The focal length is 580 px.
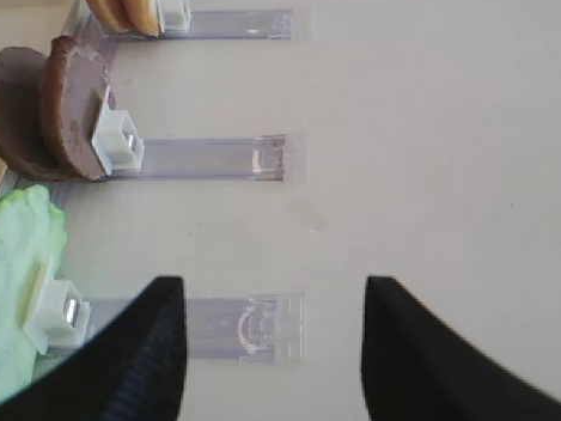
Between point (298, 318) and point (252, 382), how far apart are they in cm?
3.8

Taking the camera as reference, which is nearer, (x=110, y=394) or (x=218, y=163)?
(x=110, y=394)

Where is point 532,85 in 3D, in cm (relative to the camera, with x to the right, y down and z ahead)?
(16.7, -8.3, 38.9)

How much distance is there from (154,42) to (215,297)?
214mm

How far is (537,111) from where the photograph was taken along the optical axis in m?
0.375

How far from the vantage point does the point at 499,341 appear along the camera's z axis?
0.286 metres

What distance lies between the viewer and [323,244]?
31.8 cm

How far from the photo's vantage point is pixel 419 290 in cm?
30.2

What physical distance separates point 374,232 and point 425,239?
0.027 metres

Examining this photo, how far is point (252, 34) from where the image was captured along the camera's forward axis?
0.425 m

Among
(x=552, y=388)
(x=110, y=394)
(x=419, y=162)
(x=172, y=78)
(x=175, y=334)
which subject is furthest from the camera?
(x=172, y=78)

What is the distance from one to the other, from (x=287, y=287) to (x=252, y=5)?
0.245 m

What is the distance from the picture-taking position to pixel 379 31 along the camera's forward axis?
0.425 m

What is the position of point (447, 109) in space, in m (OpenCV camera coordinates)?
(0.108, -0.065, 0.377)

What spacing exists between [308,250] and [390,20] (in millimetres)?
211

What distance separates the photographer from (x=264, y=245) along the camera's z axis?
0.318 metres

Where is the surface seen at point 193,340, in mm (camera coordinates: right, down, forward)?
(-43, 63, 287)

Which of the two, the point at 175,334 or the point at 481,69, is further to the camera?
the point at 481,69

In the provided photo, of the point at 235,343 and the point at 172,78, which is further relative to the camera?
the point at 172,78

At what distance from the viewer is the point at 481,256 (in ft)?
1.026

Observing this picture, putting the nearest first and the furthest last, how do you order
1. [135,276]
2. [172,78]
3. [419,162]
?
[135,276], [419,162], [172,78]

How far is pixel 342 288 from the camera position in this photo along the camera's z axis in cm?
30.3

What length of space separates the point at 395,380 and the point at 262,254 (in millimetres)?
218
